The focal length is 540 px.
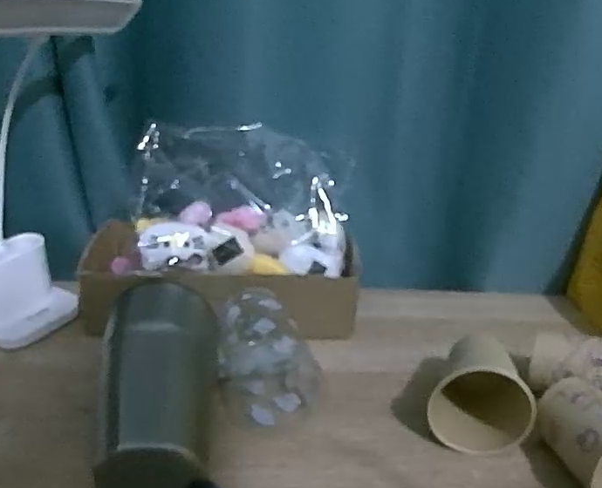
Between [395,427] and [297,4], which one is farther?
[297,4]

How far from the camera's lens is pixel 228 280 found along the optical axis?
450 millimetres

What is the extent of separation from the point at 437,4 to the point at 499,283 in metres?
0.33

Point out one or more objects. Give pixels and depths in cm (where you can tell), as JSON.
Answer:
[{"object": "grey metal tumbler", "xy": [152, 409], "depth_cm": 28.2}, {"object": "clear patterned glass", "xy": [263, 370]}]

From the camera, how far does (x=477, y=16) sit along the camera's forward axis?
503 mm

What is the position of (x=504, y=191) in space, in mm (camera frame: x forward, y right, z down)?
(558, 219, -63)

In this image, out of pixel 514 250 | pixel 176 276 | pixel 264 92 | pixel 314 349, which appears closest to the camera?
pixel 176 276

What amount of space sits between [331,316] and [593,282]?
31.2 centimetres

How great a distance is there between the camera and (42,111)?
0.48 meters

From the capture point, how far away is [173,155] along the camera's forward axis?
0.50 meters

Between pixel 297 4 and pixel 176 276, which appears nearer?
pixel 176 276

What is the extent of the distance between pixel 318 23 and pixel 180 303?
12.03 inches

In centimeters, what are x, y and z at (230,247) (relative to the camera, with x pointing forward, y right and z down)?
(46.4, -6.1, 0.1)

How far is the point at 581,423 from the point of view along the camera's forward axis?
0.30 metres

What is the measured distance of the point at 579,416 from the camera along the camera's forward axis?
1.008 feet

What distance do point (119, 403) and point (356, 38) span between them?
1.325ft

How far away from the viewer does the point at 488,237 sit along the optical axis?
0.58 metres

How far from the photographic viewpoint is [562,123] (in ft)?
1.69
